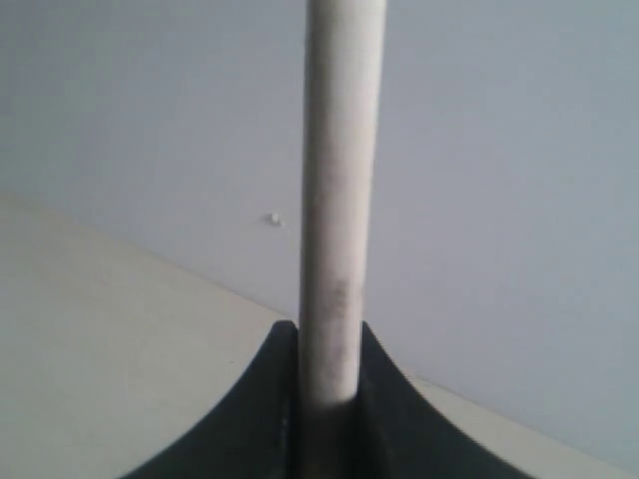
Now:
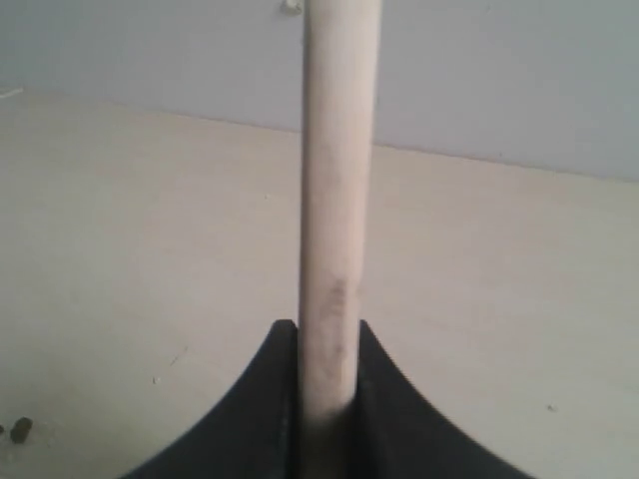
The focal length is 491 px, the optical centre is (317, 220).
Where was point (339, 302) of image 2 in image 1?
moved
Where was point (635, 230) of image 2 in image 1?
hidden
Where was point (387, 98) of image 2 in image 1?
hidden
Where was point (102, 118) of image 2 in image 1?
[90, 247]
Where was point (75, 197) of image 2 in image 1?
[78, 330]
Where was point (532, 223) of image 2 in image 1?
hidden
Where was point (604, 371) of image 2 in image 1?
out of view
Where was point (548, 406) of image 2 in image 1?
out of view
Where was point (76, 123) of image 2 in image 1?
[65, 246]
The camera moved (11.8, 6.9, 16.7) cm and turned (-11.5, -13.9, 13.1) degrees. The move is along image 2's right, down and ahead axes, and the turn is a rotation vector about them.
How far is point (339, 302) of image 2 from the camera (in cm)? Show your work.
In image 1: it moved, so can't triangulate
Depth by eye ≈ 7.9 cm
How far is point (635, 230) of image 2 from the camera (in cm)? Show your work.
In image 1: hidden, so can't triangulate
Depth by eye ≈ 32.5 cm
